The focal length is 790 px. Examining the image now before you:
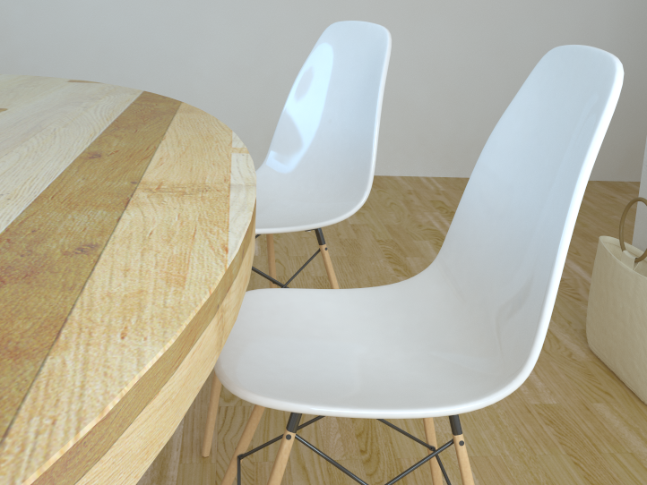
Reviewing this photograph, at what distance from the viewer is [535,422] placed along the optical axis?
1.90 metres

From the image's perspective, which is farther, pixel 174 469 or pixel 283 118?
pixel 283 118

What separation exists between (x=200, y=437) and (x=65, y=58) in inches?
114

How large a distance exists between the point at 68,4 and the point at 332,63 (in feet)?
8.46

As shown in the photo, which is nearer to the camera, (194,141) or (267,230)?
(194,141)

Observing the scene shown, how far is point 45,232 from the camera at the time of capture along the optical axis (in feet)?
2.35

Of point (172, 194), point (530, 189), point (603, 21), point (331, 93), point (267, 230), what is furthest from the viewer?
point (603, 21)

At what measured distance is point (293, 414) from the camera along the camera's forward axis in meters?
1.05

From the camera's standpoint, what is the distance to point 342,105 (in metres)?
1.92

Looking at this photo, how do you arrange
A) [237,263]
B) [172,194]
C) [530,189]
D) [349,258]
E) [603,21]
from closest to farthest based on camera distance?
1. [237,263]
2. [172,194]
3. [530,189]
4. [349,258]
5. [603,21]

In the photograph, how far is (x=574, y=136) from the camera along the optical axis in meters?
1.03

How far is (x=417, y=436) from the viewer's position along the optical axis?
1.82 m

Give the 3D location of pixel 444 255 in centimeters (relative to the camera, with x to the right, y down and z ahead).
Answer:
(20, 2, 133)

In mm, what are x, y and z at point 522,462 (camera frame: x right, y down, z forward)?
(428, 470, 1735)

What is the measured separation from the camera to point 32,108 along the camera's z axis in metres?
1.42

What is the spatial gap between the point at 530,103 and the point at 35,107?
875mm

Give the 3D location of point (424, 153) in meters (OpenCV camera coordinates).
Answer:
(0.57, -0.50, 4.46)

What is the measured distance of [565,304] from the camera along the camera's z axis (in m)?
2.65

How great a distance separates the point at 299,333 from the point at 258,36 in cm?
322

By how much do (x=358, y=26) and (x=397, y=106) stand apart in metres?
2.50

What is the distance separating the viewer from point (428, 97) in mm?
4361

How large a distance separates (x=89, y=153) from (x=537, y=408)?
134 centimetres

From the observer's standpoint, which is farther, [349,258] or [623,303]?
[349,258]
